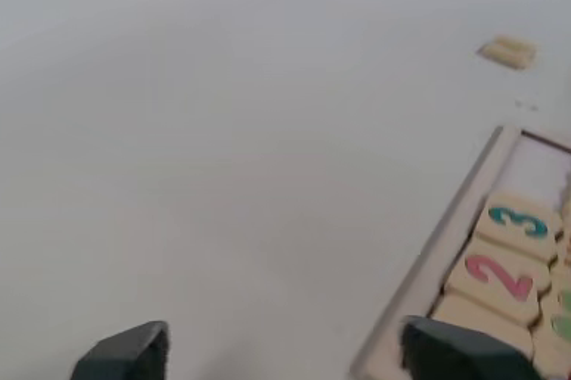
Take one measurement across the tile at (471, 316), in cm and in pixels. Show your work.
True span ≈ 2.8 cm
Opposite edges: (439, 303), (531, 342)
Span in the image = √((531 − 439)² + (342 − 303)²) = 100 px
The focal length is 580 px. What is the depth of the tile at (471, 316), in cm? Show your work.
Depth = focal length × true span ÷ span in the image = 580 × 2.8 ÷ 100 = 16.2 cm
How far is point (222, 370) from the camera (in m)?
0.15
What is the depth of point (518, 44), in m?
0.37
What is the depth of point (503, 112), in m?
0.30
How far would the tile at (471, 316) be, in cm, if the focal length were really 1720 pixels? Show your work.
Depth = focal length × true span ÷ span in the image = 1720 × 2.8 ÷ 100 = 48.2 cm
